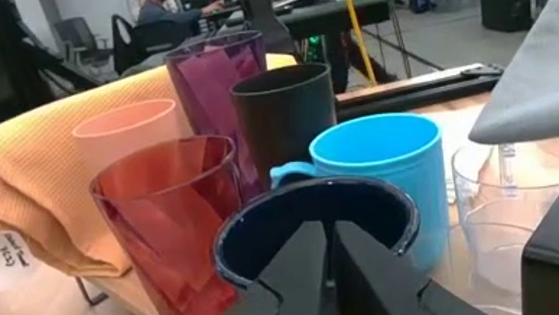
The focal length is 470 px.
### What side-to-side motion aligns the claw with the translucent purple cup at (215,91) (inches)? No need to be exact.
left by 3 in

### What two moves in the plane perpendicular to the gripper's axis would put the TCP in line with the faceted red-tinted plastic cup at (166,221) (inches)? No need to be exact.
left by 3 in, down by 3 in

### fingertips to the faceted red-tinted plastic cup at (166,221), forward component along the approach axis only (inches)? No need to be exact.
5 in

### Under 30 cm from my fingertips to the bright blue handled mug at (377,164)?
yes

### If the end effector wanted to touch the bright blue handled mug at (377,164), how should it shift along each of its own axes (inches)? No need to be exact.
right by 2 in, down by 2 in, forward by 6 in

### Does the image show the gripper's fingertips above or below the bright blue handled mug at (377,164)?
below

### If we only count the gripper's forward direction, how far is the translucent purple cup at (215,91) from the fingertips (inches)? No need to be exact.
11 in

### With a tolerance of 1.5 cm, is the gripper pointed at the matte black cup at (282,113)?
no

